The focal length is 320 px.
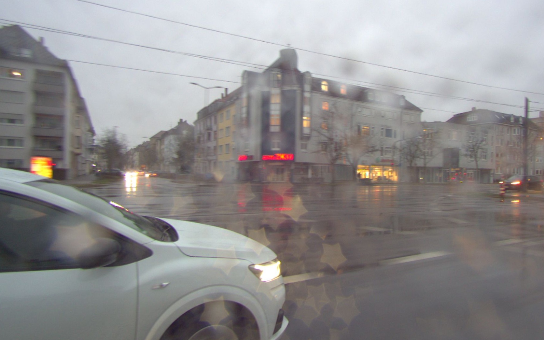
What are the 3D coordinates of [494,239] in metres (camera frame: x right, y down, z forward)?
(5.05, 1.50, 7.01)

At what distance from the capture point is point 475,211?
2377 centimetres

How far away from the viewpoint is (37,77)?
138ft

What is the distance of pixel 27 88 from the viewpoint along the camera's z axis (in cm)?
4076

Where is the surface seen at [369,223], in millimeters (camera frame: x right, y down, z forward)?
(2728, 1438, 8761)

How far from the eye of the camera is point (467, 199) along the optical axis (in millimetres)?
24079

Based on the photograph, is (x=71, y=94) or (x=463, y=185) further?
(x=71, y=94)

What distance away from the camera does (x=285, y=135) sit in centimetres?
4715

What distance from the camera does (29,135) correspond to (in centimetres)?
4092

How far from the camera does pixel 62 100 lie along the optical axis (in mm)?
43416

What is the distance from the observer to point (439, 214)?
24.9 meters

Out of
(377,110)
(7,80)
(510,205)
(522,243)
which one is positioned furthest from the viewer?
(377,110)

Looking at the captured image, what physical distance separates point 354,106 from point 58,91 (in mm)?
43401

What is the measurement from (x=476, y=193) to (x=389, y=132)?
37.0m

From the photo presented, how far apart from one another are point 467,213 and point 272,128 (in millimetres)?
29064

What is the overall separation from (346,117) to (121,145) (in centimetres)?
3875

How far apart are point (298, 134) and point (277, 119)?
402 centimetres

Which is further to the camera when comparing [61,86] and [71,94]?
[71,94]

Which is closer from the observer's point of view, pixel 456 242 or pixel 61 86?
pixel 456 242

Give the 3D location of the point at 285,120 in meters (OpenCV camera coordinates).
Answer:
(1.99, -6.92, 47.12)

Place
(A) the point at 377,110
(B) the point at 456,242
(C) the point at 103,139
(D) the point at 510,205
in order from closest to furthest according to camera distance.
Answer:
(D) the point at 510,205 < (B) the point at 456,242 < (C) the point at 103,139 < (A) the point at 377,110

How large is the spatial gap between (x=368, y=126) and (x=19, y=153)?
5096cm

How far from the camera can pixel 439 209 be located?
82.0 ft
